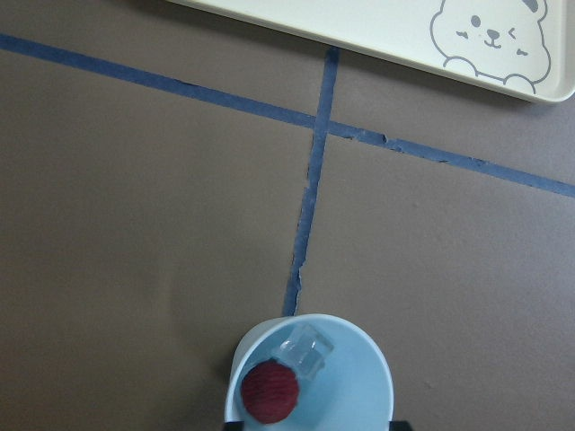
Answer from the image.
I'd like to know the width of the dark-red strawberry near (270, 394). approx. 3.1 cm
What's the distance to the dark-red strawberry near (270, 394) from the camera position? approx. 22.4 cm
